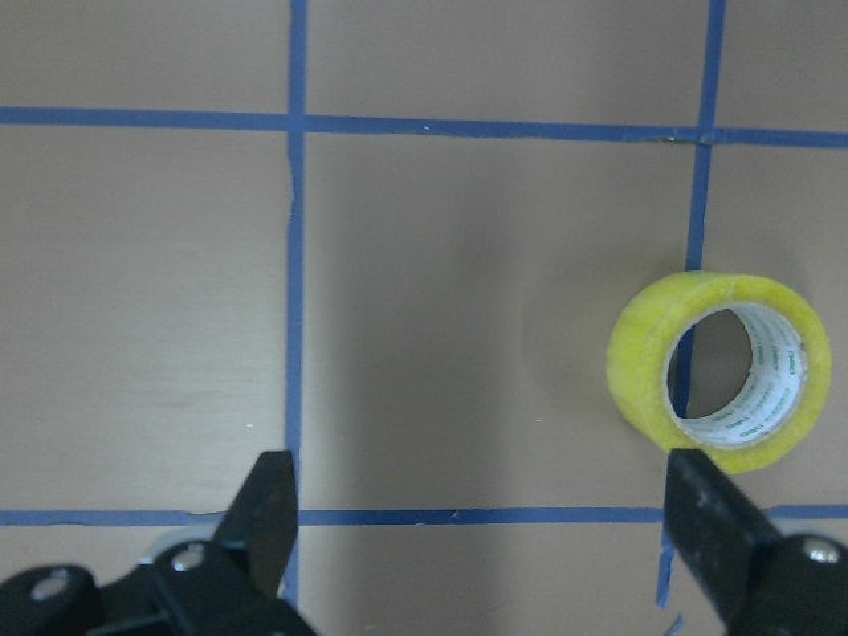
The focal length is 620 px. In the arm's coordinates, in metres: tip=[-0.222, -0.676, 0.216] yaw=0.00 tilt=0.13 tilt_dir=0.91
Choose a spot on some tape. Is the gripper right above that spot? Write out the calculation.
Tape: at (775, 410)
Spot straight below the gripper: (433, 342)
Gap right in the picture: about 0.194 m
Gap up in the picture: about -0.039 m
Picture right, in the arm's axes = (cos(yaw), sin(yaw)) = (cos(0.00), sin(0.00)) = (1.000, 0.000)
Picture up, in the arm's axes = (-sin(yaw), cos(yaw)) = (0.000, 1.000)
Move = gap right * picture right + gap up * picture up = 0.194 * (1.000, 0.000) + (-0.039) * (0.000, 1.000) = (0.194, -0.039) m
New position = tip + move = (-0.222, -0.676) + (0.194, -0.039) = (-0.028, -0.715) m
Length of the move = sqrt(0.194^2 + (-0.039)^2) = 0.198 m
Lined up (within 0.02 m)? 0.198 >= 0.02, so no
